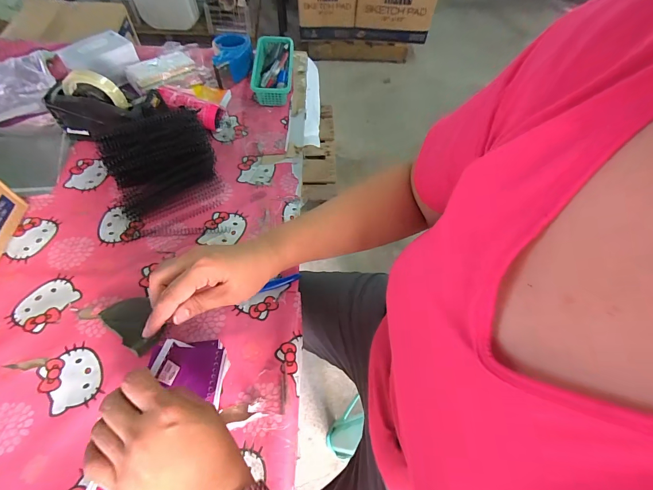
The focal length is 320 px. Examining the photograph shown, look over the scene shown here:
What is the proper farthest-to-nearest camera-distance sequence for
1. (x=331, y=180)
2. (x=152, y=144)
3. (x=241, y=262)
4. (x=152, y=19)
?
(x=152, y=19), (x=331, y=180), (x=152, y=144), (x=241, y=262)

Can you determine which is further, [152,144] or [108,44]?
[108,44]

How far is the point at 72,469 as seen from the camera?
383 millimetres

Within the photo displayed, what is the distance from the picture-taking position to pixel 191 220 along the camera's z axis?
57.7cm

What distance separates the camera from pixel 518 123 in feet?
0.70

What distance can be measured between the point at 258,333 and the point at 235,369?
5.8 centimetres

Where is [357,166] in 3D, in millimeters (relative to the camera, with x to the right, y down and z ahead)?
(155, -396, 1636)

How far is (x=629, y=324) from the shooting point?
153 millimetres

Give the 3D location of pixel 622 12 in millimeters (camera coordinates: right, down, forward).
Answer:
(161, -126, 176)

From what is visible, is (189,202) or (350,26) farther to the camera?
(350,26)

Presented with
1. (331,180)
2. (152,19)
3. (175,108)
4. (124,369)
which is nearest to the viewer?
(124,369)

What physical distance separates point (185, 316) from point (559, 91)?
349 mm

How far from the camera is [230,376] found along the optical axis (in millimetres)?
445

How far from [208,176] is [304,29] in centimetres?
176.9

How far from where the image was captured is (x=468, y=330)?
21.6cm

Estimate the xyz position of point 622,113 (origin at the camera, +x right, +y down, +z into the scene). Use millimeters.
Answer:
(151, -67, 165)

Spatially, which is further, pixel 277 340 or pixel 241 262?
pixel 277 340

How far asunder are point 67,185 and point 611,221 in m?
0.77

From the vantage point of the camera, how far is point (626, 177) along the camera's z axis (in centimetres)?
16.2

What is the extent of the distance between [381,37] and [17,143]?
6.561 ft

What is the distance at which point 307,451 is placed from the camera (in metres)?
1.00

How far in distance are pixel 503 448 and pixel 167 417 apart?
0.22m

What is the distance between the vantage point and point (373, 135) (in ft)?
5.82
